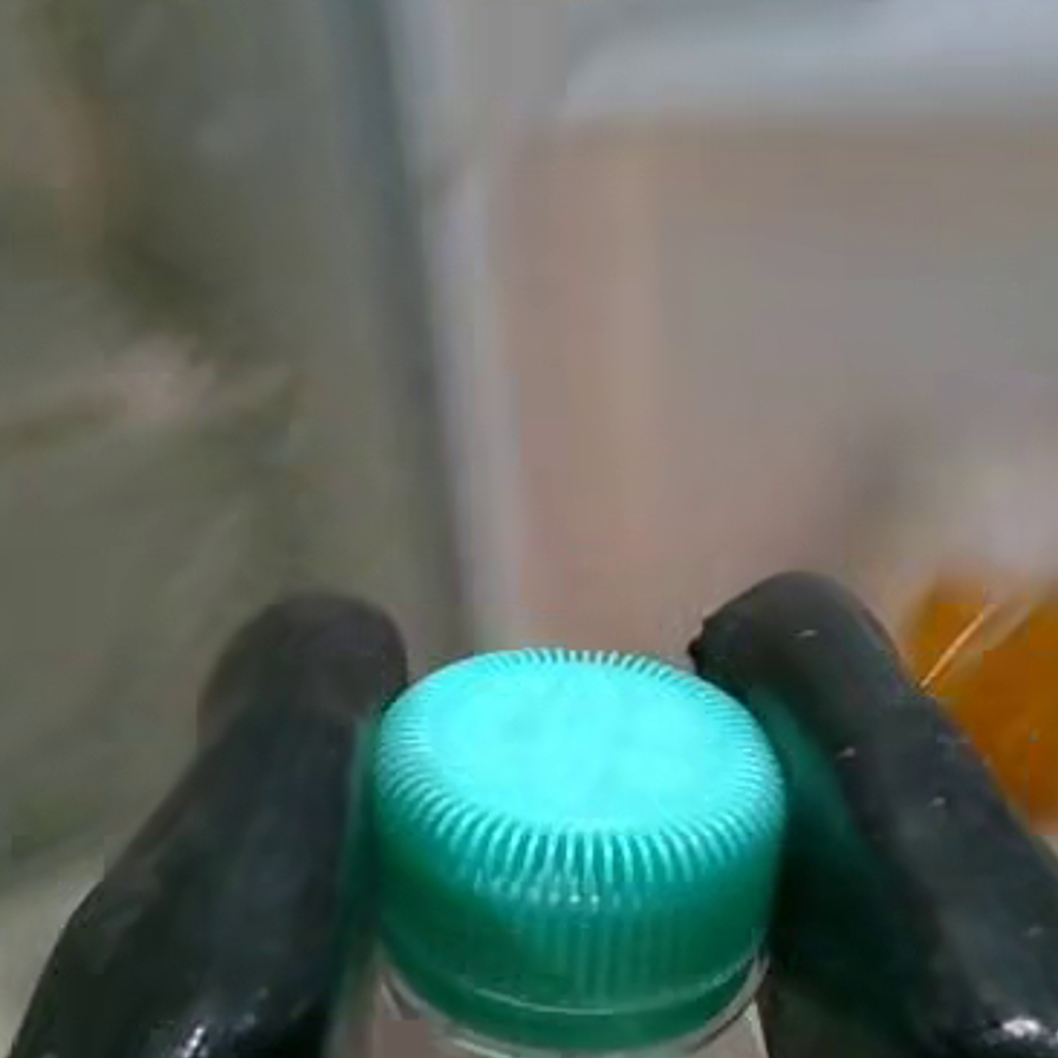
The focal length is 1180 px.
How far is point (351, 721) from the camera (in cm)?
8.0
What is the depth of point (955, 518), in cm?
32.2
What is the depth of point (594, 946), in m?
0.073
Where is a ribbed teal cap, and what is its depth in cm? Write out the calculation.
Location: (573, 805)
Endpoints: (380, 851), (779, 851)
Size in pixels = 779 - 380 = 399 px
Actual size ≈ 2.6 cm
Depth = focal length × actual size / size in pixels = 1180 × 2.6 / 399 = 7.7 cm
